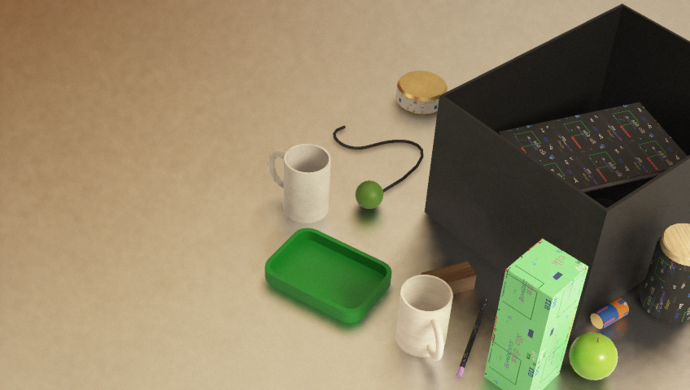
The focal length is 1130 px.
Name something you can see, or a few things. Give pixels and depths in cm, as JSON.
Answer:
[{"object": "book", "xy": [600, 146], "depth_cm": 165.1}]

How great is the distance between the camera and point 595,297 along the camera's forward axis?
5.061 ft

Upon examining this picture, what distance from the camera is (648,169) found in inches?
63.34

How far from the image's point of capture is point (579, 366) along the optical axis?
1464 mm

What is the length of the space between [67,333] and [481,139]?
0.61m

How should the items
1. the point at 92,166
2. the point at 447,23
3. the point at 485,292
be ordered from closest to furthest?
the point at 485,292 → the point at 92,166 → the point at 447,23

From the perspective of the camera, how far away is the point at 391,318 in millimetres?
1555

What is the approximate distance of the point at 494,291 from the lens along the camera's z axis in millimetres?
1602

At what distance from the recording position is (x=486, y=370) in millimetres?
1476

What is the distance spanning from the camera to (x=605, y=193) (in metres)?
1.73

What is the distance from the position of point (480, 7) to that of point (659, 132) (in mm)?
588

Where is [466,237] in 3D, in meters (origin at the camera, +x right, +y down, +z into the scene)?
(0.178, 0.063, 1.663)

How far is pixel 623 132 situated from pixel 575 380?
400 millimetres

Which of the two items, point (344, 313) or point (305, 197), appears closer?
point (344, 313)

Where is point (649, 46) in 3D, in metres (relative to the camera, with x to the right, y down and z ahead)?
(0.474, -0.231, 1.764)

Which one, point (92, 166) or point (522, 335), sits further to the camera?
point (92, 166)

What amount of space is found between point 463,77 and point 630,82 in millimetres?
299

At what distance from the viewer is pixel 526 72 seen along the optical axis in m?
1.69
